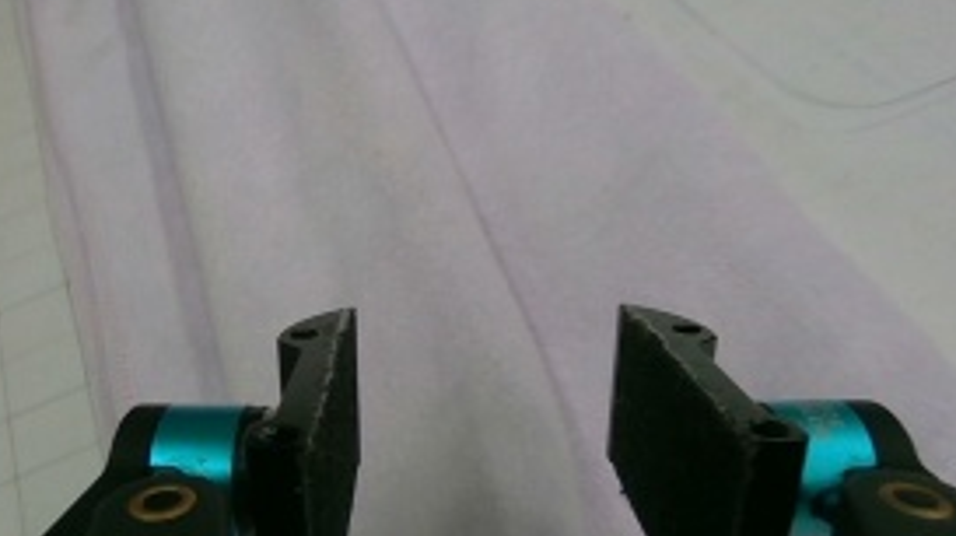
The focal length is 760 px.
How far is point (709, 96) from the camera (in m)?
0.23
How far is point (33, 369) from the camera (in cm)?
21.4
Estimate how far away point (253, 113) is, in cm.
23.9
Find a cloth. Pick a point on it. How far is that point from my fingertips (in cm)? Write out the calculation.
Where the fingertips would meet: pixel (469, 387), depth: about 11.2 cm
Cloth: pixel (369, 124), depth: about 22.6 cm
Forward = object depth - fingertip depth = 22.6 - 11.2 = 11.4 cm
Right of the fingertips: about -2.0 cm
Down from the fingertips: about -7.1 cm
Straight-line distance = sqrt(forward^2 + right^2 + down^2) = sqrt(11.4^2 + (-2.0)^2 + (-7.1)^2) = 13.6 cm
